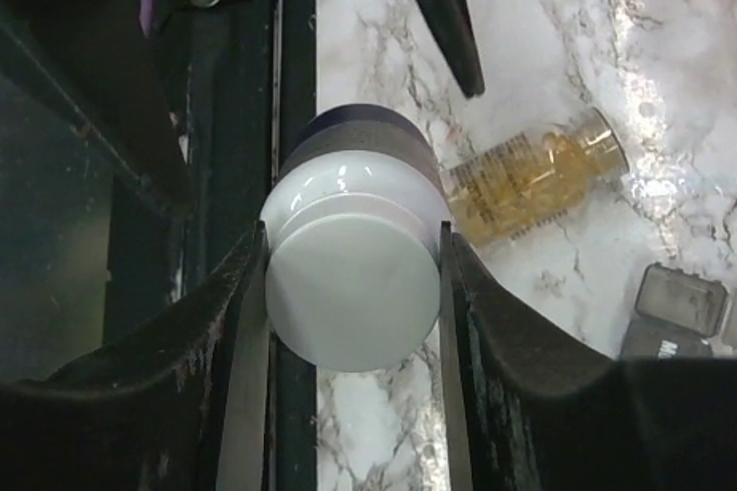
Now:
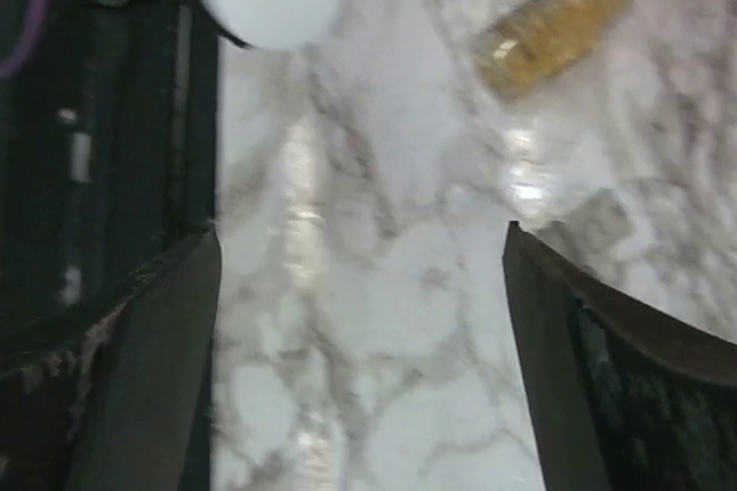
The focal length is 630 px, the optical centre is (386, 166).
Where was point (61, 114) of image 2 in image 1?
[164, 117]
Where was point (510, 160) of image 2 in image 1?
[632, 152]
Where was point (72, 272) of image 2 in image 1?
[178, 275]
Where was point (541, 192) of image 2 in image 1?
[670, 188]
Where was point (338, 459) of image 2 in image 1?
[444, 479]
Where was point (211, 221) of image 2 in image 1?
hidden
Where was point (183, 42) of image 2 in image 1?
[277, 39]
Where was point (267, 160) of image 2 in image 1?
hidden
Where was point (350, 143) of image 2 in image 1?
[452, 137]
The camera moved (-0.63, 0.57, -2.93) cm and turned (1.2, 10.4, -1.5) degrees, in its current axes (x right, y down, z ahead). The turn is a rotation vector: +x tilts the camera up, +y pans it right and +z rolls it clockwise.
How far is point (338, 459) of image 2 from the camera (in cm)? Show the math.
Match in image 1: (444, 479)
Lens distortion: small
Corrected for the turn = (444, 479) rotated by (-1.2, -10.4, 1.5) degrees = (321, 496)
Disparity in y = 496 − 459 = 37 px
Pixels from centre = 496 − 166 = 330 px
Depth = (focal length × move down − pixels from centre × move ahead) ÷ disparity = (630 × 0.57 − 330 × (-2.93)) ÷ 37 = (359.1 − (-966.9)) ÷ 37 = 1326 ÷ 37 = 35.8 cm
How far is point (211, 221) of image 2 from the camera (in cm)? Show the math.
Match in image 1: hidden, so can't triangulate
Depth ≈ 41.9 cm
